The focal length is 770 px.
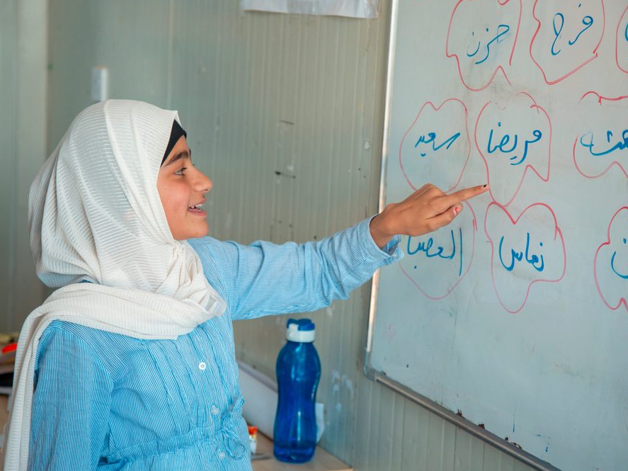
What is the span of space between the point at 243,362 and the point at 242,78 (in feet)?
2.66

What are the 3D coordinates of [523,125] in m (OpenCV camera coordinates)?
(0.34, -0.18, 1.27)

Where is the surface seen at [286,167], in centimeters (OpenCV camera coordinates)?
(-7, -18, 199)

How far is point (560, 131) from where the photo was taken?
1.21m

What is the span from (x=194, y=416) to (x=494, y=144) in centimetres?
69

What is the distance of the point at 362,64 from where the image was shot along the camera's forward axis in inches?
66.9

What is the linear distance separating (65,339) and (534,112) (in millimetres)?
825

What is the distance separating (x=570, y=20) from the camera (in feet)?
3.88

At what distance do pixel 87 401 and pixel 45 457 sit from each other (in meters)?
0.10

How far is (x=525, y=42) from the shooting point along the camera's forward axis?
4.14 ft

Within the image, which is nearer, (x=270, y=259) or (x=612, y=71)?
(x=612, y=71)

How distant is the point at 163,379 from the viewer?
126 centimetres

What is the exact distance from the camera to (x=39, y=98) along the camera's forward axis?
3.54 m

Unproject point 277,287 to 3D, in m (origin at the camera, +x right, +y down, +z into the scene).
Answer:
(-0.07, 0.10, 1.52)

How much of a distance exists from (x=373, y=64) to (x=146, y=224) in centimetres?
65

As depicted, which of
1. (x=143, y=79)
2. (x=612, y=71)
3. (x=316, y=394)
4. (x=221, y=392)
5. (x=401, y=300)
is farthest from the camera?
(x=143, y=79)

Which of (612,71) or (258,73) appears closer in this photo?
(612,71)

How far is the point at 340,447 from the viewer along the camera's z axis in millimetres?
1825

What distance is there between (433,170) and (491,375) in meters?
0.40

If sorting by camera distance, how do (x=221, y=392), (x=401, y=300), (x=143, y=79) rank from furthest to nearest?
(x=143, y=79), (x=401, y=300), (x=221, y=392)

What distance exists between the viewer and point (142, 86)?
109 inches

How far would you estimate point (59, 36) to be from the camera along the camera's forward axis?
3.40 m

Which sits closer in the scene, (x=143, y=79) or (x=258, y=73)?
(x=258, y=73)
